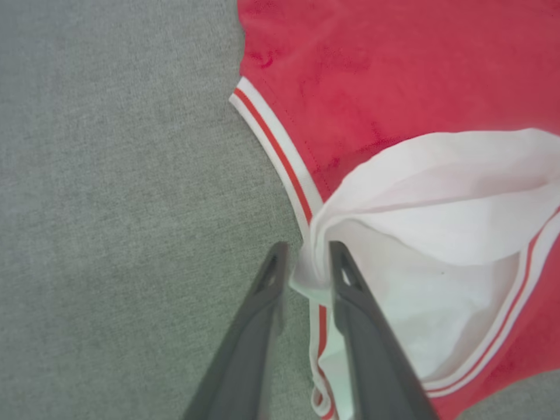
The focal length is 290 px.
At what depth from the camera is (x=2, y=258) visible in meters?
0.166

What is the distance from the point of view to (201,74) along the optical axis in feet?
0.548

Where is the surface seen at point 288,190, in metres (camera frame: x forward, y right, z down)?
(0.148, 0.004, -0.010)

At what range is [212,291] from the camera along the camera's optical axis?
0.146 m

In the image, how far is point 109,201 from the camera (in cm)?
16.0

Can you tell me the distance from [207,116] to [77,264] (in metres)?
0.102

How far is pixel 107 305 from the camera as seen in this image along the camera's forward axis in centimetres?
15.2

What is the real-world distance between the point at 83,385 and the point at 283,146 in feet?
0.504

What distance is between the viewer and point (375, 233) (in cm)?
12.6

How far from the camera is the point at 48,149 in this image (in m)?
0.172

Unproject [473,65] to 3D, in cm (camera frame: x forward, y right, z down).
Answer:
(14.7, 10.9, -8.2)

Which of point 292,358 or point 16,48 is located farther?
point 16,48

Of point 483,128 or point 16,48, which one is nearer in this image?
point 483,128

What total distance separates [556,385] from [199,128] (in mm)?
227

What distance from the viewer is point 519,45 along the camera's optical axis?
14.6 centimetres

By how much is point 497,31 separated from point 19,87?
0.292 m

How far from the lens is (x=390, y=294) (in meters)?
0.123

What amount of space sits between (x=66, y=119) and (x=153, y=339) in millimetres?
133

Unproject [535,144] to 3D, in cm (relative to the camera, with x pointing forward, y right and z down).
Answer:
(12.5, 12.6, -3.2)

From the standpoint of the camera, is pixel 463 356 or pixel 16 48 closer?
pixel 463 356

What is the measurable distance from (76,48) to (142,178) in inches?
4.05
